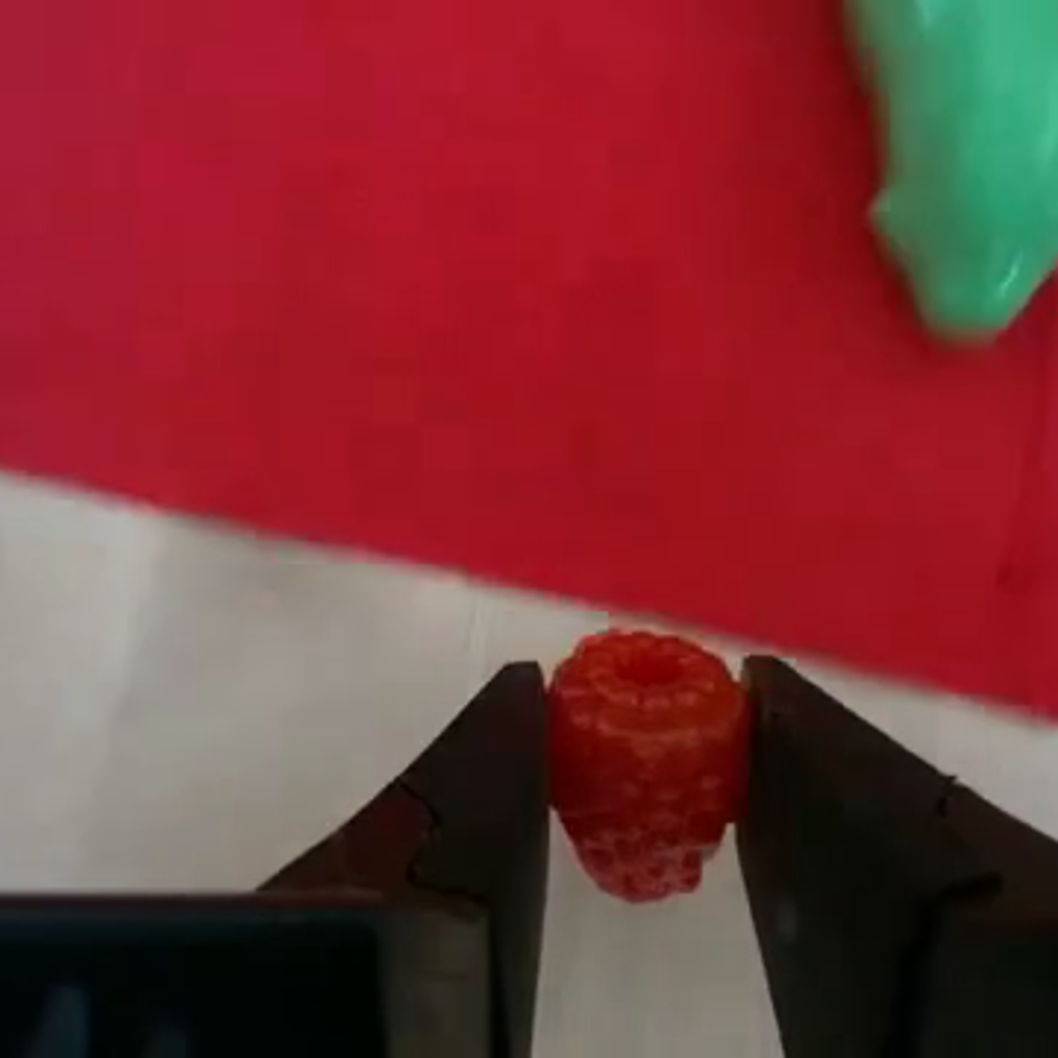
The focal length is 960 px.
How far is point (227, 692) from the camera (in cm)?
11.4
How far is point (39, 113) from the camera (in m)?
0.132
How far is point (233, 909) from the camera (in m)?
0.036
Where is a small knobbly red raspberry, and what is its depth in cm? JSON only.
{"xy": [645, 756], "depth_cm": 8.7}
